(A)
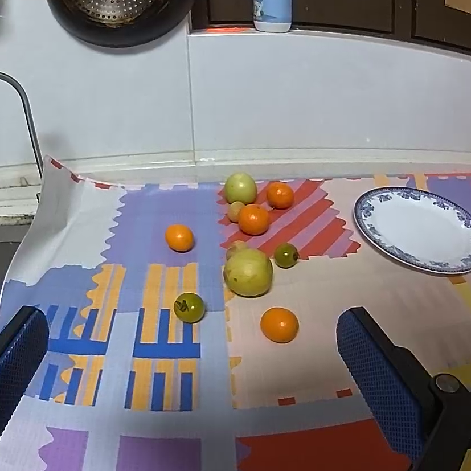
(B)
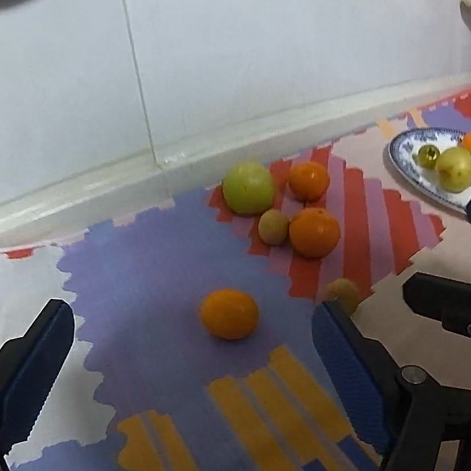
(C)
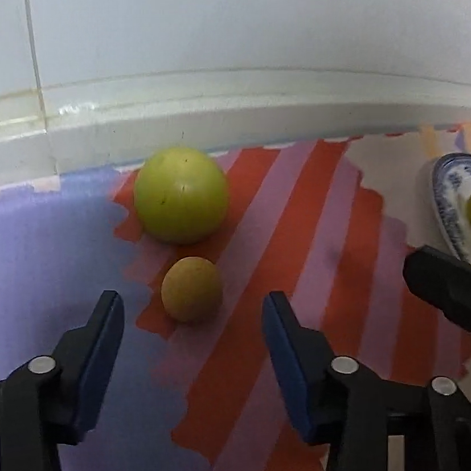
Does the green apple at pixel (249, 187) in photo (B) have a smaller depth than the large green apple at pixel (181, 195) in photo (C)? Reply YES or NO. NO
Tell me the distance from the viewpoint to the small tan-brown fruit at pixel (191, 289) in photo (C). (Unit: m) 0.142 meters
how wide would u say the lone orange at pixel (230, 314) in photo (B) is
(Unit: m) 0.038 meters
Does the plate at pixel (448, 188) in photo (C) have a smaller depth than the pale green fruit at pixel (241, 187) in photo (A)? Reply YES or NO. YES
